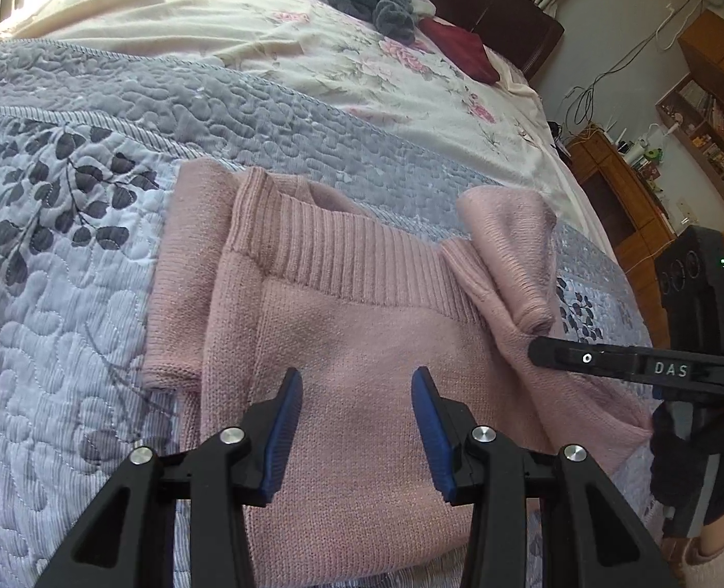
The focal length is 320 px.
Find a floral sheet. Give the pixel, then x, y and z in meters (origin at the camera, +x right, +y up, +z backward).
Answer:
(331, 61), at (-0.051, 0.406, -0.444)

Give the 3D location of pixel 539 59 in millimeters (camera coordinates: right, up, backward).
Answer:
(994, 1305, -1190)

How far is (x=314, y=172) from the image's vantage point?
299 millimetres

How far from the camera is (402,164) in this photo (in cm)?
39.9

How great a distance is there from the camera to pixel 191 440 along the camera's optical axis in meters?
0.125

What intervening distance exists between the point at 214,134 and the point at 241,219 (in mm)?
137

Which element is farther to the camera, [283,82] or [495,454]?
[283,82]

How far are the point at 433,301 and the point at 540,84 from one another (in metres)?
2.131

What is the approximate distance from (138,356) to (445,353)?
197 mm

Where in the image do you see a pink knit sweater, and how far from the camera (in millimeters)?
(357, 355), 199 millimeters

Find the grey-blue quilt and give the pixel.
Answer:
(47, 304)

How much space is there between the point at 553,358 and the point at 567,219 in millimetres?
595

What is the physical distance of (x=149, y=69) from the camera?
21.7cm

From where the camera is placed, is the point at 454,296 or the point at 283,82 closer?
the point at 454,296

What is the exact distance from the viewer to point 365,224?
0.810 feet

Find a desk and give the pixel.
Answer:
(637, 210)

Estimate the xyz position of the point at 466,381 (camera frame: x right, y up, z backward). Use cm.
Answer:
(7.5, -6.3, -21.2)

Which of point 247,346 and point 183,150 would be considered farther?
point 183,150

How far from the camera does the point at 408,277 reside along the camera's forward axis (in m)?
0.243

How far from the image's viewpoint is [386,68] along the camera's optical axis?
21.27 inches

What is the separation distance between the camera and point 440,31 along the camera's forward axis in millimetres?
850
